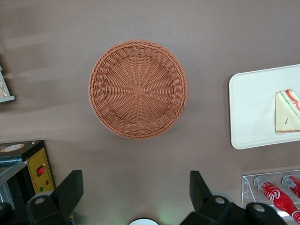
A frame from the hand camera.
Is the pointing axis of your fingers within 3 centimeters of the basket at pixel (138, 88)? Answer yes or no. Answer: No.
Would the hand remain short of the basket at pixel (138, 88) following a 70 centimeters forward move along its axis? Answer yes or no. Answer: No.
